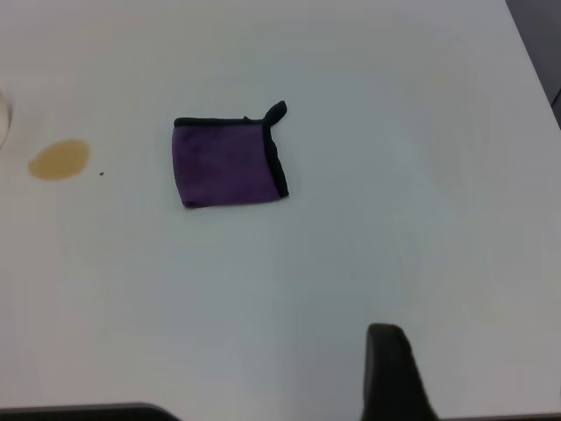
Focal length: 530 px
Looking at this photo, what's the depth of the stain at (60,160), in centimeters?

about 59.5 centimeters

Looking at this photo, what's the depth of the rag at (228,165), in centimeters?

about 57.9 centimeters

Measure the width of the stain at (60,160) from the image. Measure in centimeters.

about 6.6 centimeters

